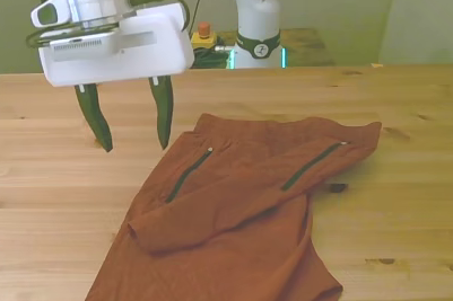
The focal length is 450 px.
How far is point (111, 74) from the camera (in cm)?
55.6
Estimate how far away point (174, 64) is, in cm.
52.7
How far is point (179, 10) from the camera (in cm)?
51.9
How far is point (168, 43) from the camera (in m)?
0.520
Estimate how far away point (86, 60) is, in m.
0.559
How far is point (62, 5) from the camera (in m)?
0.520
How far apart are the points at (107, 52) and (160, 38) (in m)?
0.072
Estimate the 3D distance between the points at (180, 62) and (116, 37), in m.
0.084
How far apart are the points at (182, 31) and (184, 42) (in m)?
0.013
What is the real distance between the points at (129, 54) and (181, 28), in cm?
7.2
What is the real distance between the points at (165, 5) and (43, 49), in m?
0.169
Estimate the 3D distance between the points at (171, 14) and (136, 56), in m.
0.069
